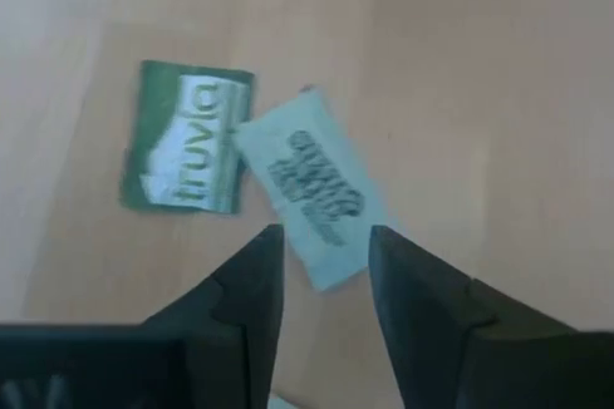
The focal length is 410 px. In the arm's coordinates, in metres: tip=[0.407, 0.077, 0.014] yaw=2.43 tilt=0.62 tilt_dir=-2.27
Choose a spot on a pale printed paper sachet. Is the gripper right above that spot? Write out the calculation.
Pale printed paper sachet: pixel (315, 187)
Where the gripper would land: (318, 258)
Gap right in the picture ≈ 0.000 m
Gap up in the picture ≈ 0.023 m
Picture right, in the arm's axes = (cos(yaw), sin(yaw)) = (cos(2.43), sin(2.43)) = (-0.757, 0.653)
Picture up, in the arm's axes = (-sin(yaw), cos(yaw)) = (-0.653, -0.757)
Move = gap right × picture right + gap up × picture up = 0.000 × (-0.757, 0.653) + 0.023 × (-0.653, -0.757) = (-0.015, -0.017) m
Target = tip + move = (0.407, 0.077) + (-0.015, -0.017) = (0.392, 0.060) m
Distance to move = √((-0.015)² + (-0.017)²) = 0.023 m
Lined up (within 0.02 m)? 0.023 ≥ 0.02, so no
